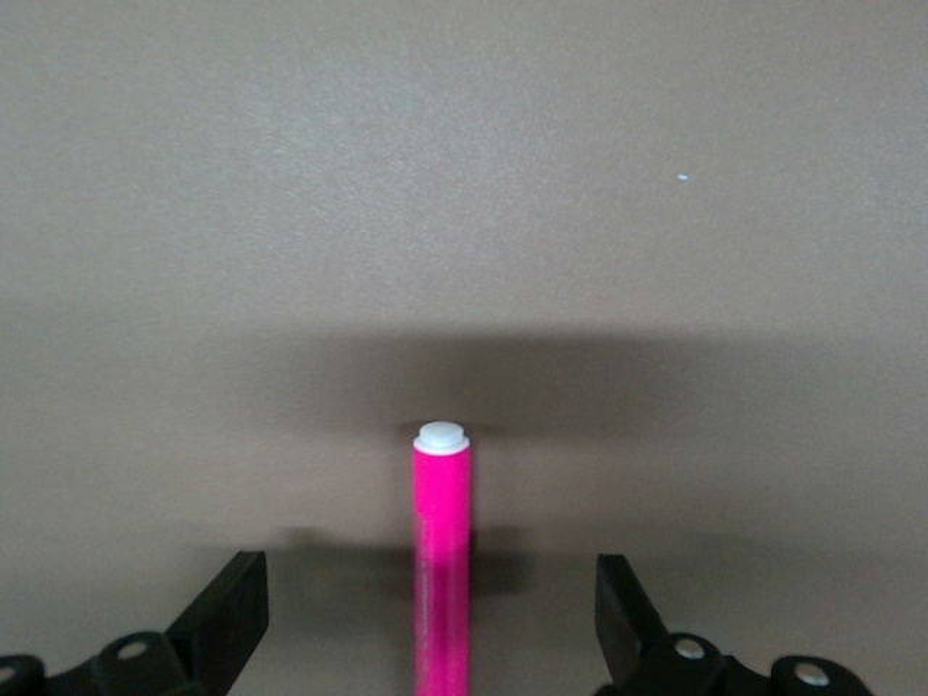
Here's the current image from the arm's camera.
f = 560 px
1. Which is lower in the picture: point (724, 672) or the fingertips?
point (724, 672)
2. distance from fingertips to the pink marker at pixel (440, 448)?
40 millimeters
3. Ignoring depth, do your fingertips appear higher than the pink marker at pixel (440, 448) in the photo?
no
